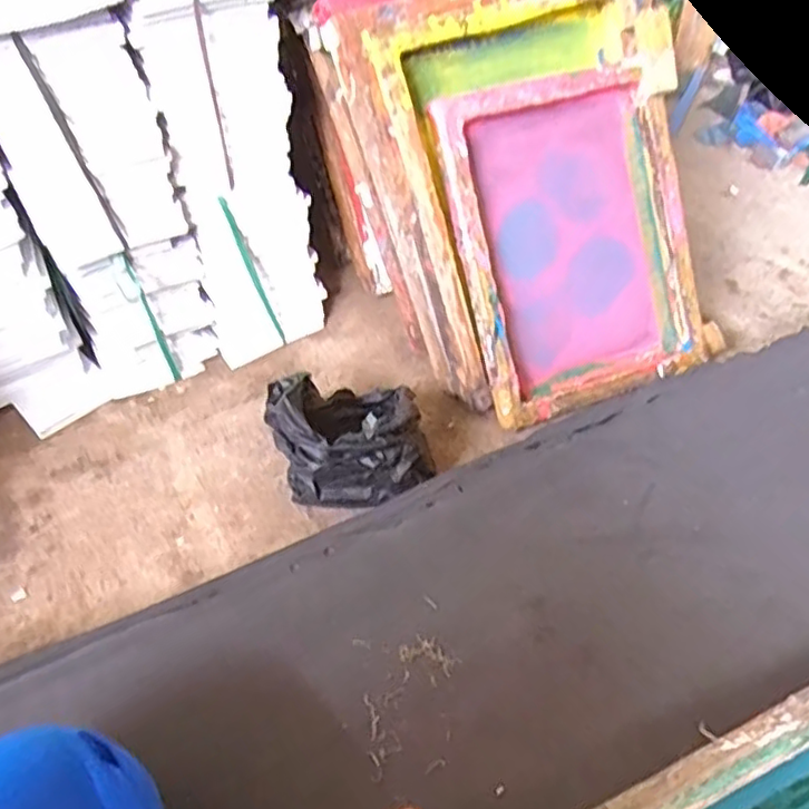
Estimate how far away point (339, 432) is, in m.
0.76
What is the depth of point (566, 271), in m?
0.87
